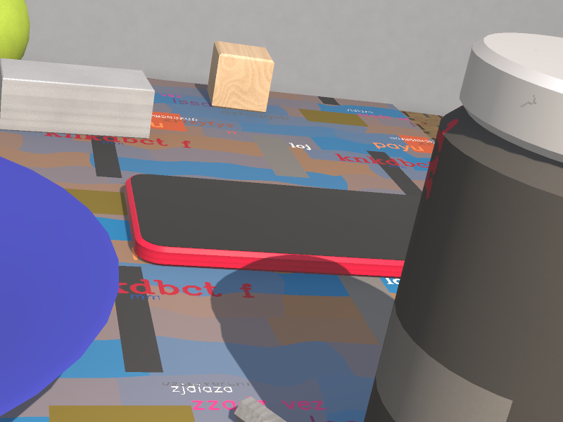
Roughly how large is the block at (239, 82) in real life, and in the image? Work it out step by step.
True span ≈ 4.1 cm
Edge pixels: (236, 109), (245, 45)
Span in the image = √((245 - 236)² + (109 - 45)²) = 65 px
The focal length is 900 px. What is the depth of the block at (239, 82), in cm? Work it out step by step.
Depth = focal length × true span / span in the image = 900 × 4.1 / 65 = 56.8 cm
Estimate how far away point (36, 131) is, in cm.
44.9
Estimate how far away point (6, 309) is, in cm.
27.6
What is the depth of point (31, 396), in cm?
21.7
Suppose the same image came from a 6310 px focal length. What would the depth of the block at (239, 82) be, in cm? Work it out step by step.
Depth = focal length × true span / span in the image = 6310 × 4.1 / 65 = 398.0 cm
